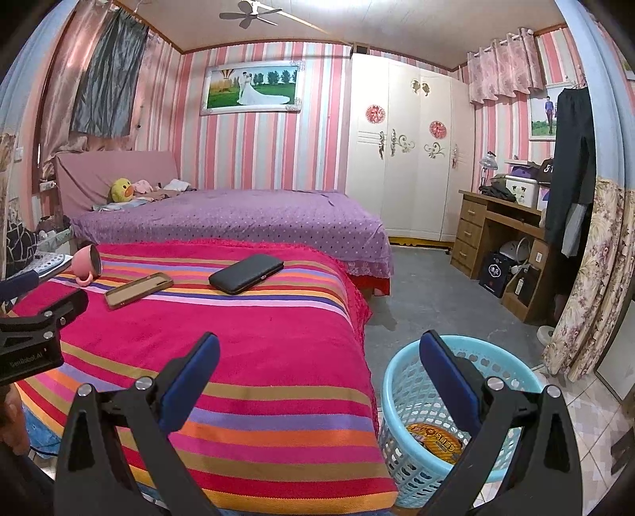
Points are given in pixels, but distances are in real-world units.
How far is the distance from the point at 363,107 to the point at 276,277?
237.9 cm

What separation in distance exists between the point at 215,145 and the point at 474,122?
329.5 cm

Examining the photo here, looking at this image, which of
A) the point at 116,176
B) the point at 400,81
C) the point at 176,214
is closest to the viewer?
the point at 176,214

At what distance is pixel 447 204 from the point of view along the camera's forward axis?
2.51 m

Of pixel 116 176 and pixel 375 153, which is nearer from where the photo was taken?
pixel 116 176

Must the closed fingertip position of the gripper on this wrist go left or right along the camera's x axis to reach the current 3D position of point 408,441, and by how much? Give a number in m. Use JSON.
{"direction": "right", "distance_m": 0.082}

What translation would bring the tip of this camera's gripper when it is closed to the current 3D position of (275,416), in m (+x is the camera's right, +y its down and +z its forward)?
(-0.043, 0.113, 0.068)

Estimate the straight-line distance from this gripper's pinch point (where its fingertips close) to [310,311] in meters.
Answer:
0.25

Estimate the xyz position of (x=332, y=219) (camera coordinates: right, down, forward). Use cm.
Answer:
(6.8, -20.4, 119.3)

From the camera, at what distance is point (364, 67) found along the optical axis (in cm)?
198.0

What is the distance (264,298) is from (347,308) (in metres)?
0.16

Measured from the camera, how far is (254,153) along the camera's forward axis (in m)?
2.81

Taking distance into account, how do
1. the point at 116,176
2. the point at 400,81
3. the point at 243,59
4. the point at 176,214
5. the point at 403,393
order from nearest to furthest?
the point at 403,393 < the point at 176,214 < the point at 116,176 < the point at 400,81 < the point at 243,59

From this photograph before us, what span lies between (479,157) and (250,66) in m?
3.09

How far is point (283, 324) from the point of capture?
0.34 m

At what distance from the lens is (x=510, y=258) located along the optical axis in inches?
59.15

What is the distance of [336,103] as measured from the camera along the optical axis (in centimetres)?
262.3

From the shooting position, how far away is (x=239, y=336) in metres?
0.31

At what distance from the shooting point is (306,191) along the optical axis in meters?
2.78

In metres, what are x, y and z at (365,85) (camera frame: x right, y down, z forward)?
(0.491, -1.843, 2.054)

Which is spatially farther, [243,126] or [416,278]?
[243,126]

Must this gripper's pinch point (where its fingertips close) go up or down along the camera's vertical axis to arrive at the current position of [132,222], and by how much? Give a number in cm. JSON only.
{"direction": "up", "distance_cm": 25.5}

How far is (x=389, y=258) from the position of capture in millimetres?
1190

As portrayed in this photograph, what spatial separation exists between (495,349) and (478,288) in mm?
1725

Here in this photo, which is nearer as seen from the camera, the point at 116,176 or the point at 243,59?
the point at 116,176

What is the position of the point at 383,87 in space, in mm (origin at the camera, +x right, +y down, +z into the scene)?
(693, -1850, 2062)

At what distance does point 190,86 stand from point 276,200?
8.109ft
